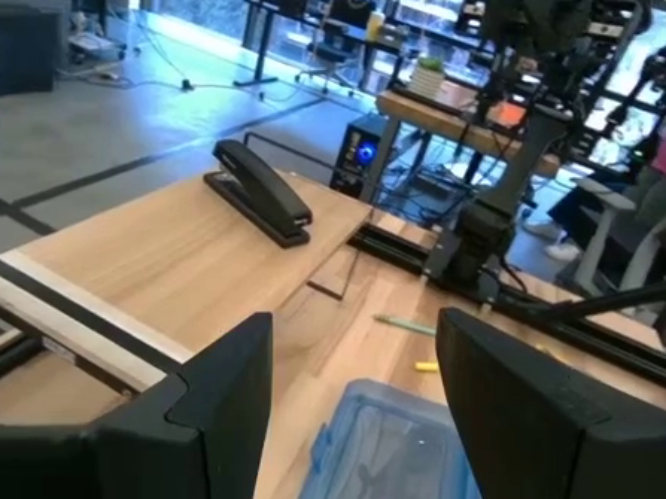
[request] The spot at (306,84) — depth? No need to be exact. Spell it out.
[reply] five hundred six centimetres
[request] Estimate, in the real 3D scene, the distance from the spot at (306,84) to the spot at (52,198). No need to be exact. Spell it out.
[reply] three hundred thirty-three centimetres
[request] How far from the camera would you say the spot at (11,186) is? No need to be exact. Spell it out.
[reply] two hundred twenty-eight centimetres
[request] is the spot at (52,198) nearer to camera compared to the spot at (5,396)
[reply] no
[request] From where this photo was taken, how far away is the spot at (650,197)? No need to be exact. Spell it out.
[reply] one hundred eighty-six centimetres
